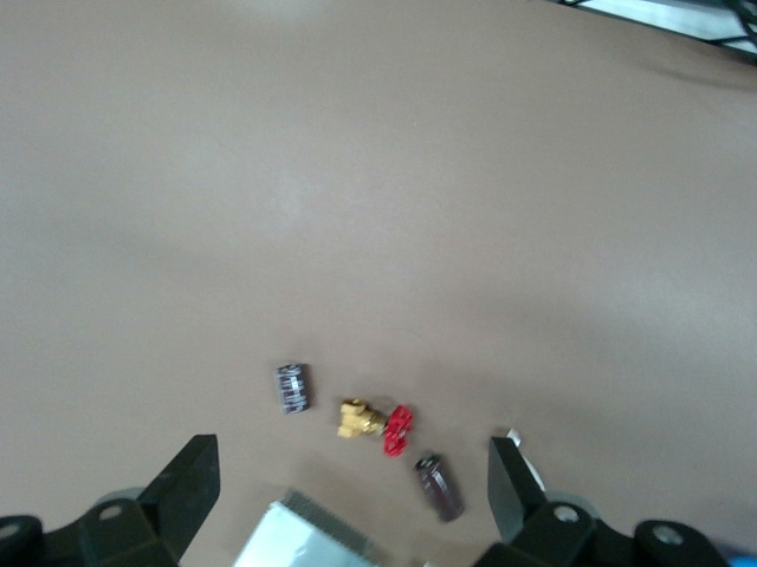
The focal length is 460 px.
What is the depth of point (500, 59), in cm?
44.8
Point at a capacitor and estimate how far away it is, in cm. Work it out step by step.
Pixel: (292, 389)
Endpoints: (290, 364), (296, 413)
Size in the image = sqrt((296 - 290)^2 + (413 - 364)^2) = 49 px
Physical size: about 5.0 cm
Distance from the camera = focal length * physical size / size in the image = 460 * 5.0 / 49 = 46.9 cm
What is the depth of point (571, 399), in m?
0.464
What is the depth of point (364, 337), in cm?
48.6
